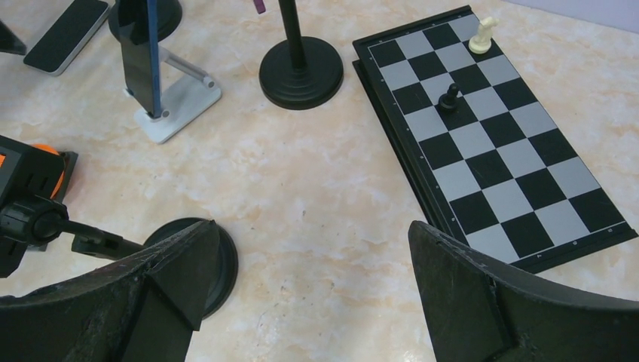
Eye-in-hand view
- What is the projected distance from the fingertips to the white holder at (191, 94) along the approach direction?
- about 29.5 cm
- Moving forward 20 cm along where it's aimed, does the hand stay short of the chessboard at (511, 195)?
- no
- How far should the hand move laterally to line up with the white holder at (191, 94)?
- left: 16.8 cm
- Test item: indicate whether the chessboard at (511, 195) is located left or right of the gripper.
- right
